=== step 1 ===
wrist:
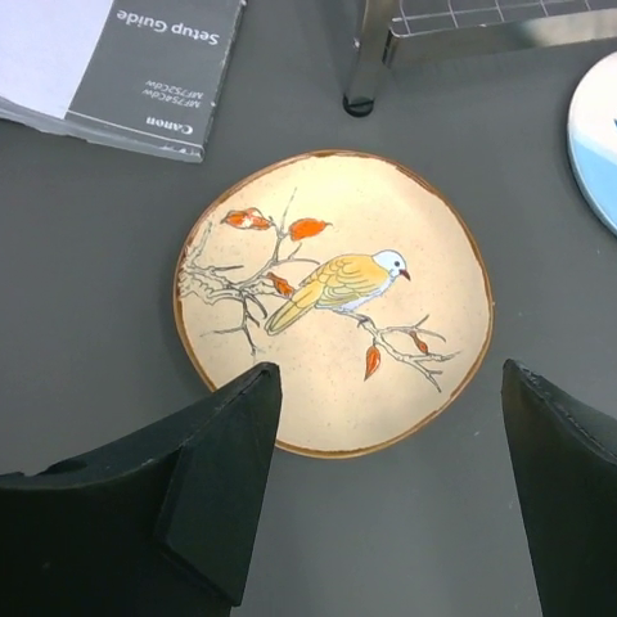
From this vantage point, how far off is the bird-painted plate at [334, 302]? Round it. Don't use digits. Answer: Thirty-four centimetres
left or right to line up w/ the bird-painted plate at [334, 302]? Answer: Left
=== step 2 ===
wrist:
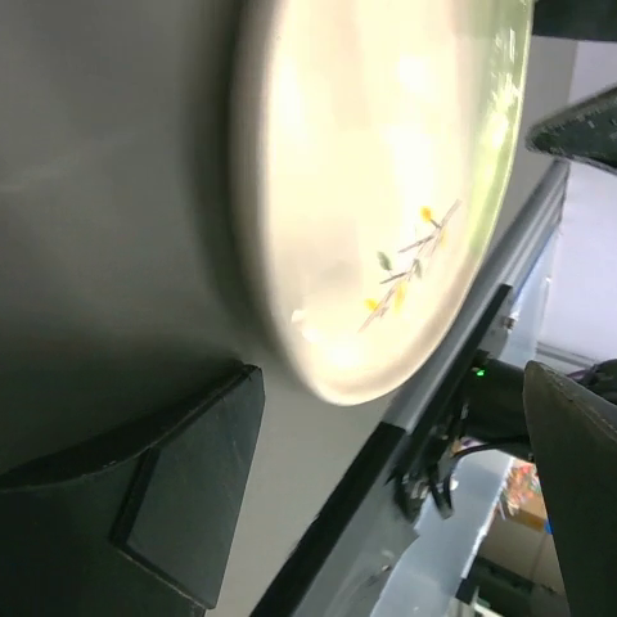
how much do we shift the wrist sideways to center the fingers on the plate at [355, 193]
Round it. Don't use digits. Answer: One centimetre left
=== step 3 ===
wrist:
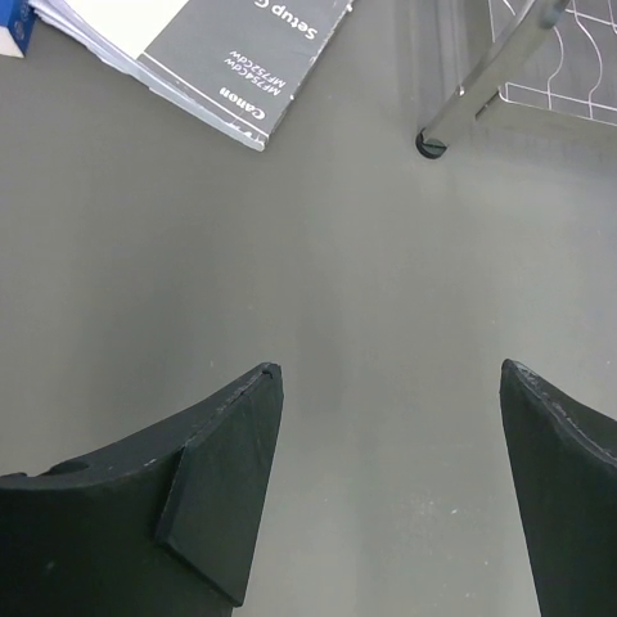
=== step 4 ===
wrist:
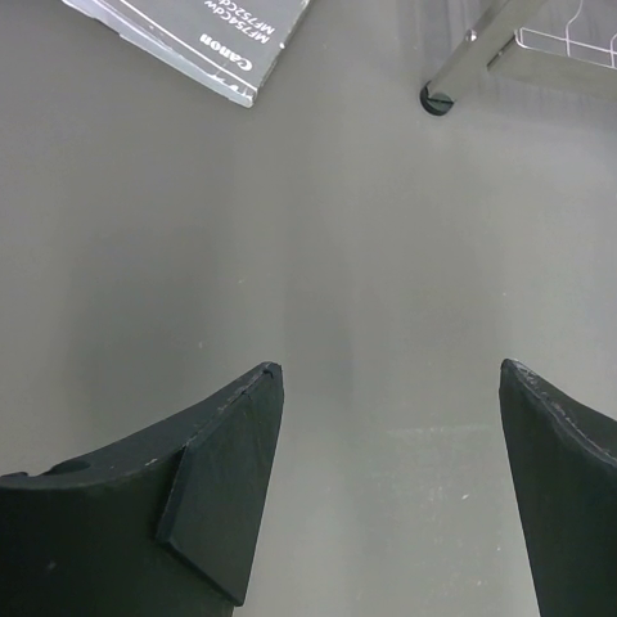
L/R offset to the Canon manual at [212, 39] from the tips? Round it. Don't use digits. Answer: Ten centimetres left
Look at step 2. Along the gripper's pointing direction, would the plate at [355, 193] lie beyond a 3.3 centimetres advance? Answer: Yes
